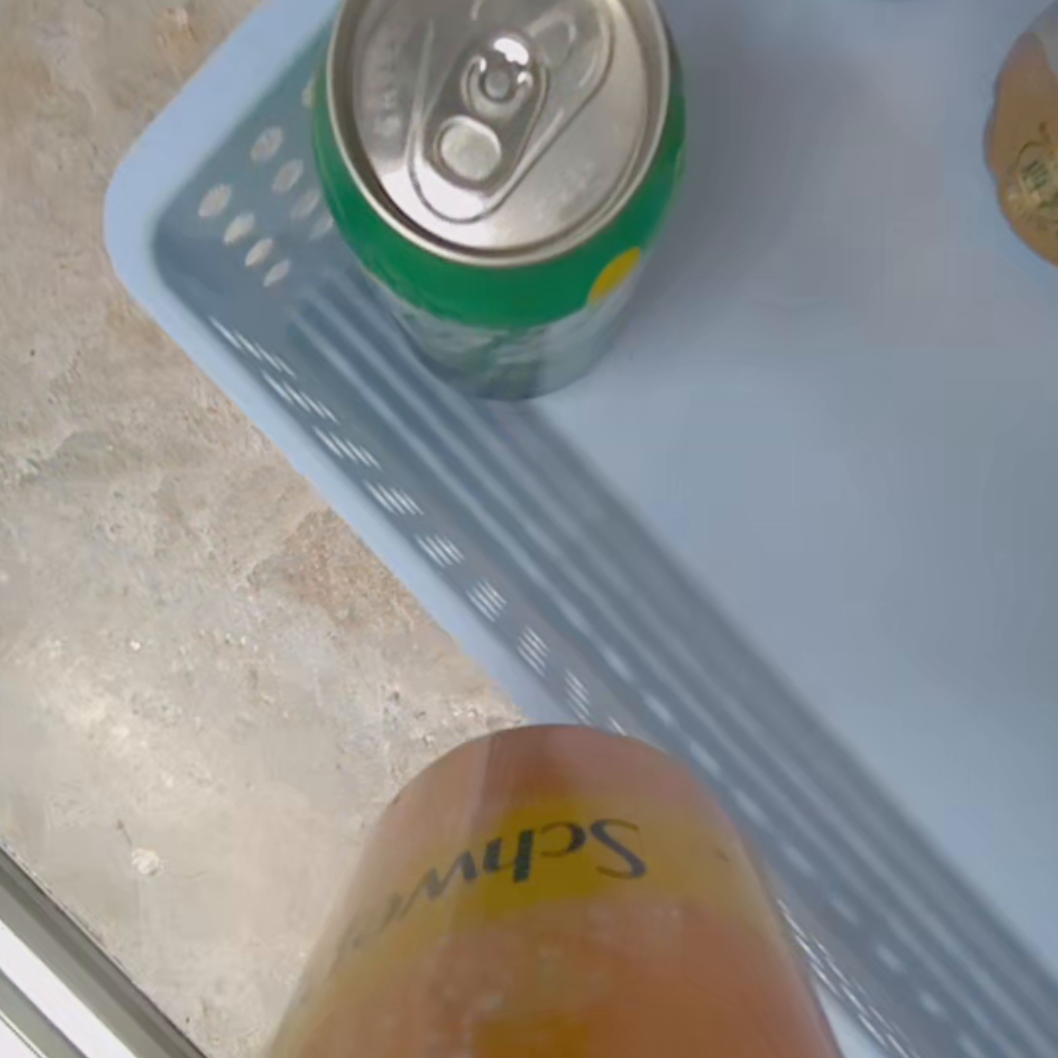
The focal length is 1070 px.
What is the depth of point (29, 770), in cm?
29.2
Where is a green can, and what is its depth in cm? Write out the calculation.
Pixel: (498, 99)
Edges: (322, 72), (666, 207)
Apparent size = √((666 − 322)² + (207 − 72)²) = 370 px
Real size ≈ 5.9 cm
Depth = focal length × real size / apparent size = 1070 × 5.9 / 370 = 17.1 cm
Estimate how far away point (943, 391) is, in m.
0.285
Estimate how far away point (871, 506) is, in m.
0.287
